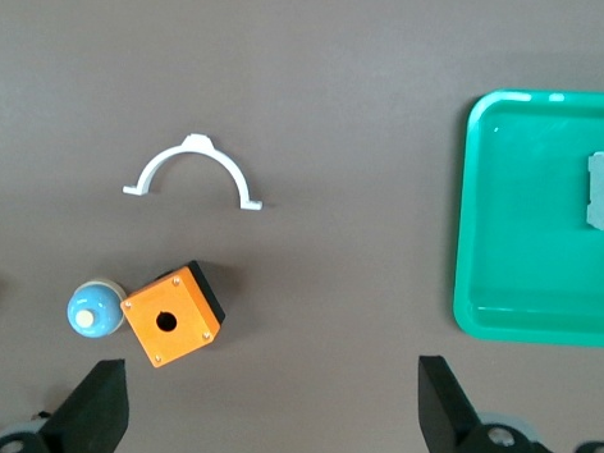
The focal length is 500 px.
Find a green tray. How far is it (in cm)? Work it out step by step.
Position in the image: (541, 277)
Edge pixels: (581, 344), (592, 93)
Size in pixels = √((592 − 581)² + (344 − 93)²) = 251 px
Real size ≈ 26.1 cm
Depth = focal length × real size / size in pixels = 500 × 26.1 / 251 = 52.0 cm
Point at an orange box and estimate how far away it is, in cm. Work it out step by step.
Position in the image: (175, 315)
Edge pixels: (137, 335), (212, 295)
Size in pixels = √((212 − 137)² + (335 − 295)²) = 85 px
Real size ≈ 8.7 cm
Depth = focal length × real size / size in pixels = 500 × 8.7 / 85 = 51.2 cm
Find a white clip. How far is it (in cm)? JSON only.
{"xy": [197, 142], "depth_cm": 53.4}
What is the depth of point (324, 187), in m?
0.544
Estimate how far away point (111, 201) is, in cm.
55.9
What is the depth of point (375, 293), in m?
0.554
